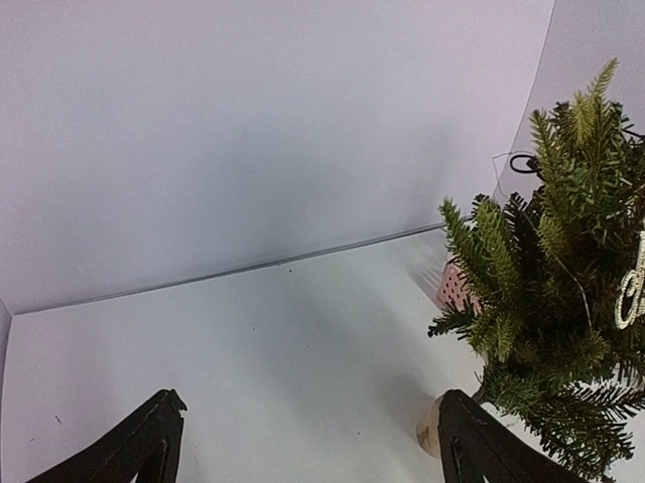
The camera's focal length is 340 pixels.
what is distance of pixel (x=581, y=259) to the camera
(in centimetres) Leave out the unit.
15.4
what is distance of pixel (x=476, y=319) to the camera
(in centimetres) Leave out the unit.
18.2
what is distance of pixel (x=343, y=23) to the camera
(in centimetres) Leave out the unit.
41.4
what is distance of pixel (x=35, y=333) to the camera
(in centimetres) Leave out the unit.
38.0
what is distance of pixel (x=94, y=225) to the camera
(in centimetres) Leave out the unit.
41.4
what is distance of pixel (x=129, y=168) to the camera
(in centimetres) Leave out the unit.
39.8
